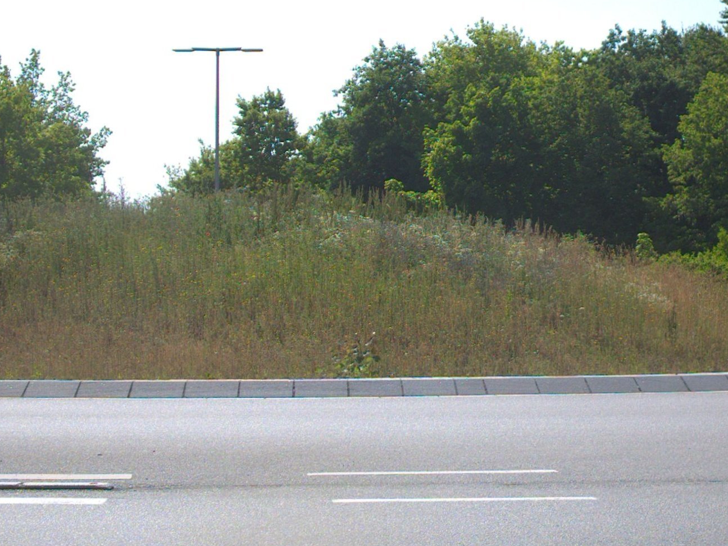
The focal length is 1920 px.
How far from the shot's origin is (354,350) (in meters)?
23.4

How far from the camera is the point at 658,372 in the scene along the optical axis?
19695mm

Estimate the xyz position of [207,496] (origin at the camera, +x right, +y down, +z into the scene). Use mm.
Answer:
(-895, 1270, 11072)

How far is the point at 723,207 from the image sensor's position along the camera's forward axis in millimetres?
66235

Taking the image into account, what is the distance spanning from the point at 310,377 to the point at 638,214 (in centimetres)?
5175

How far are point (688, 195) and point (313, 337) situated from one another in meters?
46.7

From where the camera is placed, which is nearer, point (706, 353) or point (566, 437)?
point (566, 437)

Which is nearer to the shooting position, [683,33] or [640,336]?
[640,336]

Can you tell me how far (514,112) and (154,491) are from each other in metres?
59.7

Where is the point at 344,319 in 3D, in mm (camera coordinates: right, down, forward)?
(-252, 592, 24791)

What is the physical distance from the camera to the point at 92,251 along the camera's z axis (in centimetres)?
2894

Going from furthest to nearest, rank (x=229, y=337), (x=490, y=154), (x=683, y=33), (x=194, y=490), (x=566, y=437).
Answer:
(x=683, y=33)
(x=490, y=154)
(x=229, y=337)
(x=566, y=437)
(x=194, y=490)

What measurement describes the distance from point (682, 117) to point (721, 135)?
4945 millimetres

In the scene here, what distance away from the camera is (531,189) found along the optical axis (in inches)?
2823

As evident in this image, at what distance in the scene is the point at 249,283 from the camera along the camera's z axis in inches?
1029

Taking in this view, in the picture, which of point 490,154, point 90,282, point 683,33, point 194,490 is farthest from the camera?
point 683,33

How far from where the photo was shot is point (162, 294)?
26.6 meters

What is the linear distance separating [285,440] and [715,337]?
38.0ft

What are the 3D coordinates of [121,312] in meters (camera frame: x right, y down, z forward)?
(-3.21, 0.52, 25.62)

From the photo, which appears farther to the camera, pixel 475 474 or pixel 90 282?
pixel 90 282

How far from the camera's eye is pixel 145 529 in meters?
9.86

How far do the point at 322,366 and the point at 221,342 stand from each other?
1372 mm

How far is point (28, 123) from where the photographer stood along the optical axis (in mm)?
77555
